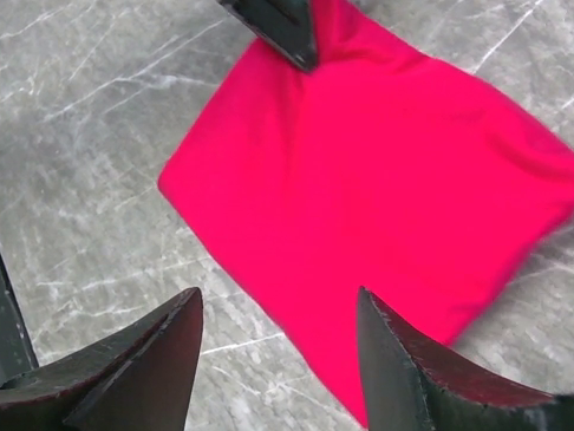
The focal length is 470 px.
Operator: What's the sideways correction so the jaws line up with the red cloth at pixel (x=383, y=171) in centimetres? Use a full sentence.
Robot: For the fingers to line up with the red cloth, the hand should shift 6.7 centimeters to the right.
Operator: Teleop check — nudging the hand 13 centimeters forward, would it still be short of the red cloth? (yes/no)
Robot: yes
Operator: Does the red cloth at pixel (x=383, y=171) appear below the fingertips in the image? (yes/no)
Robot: No.
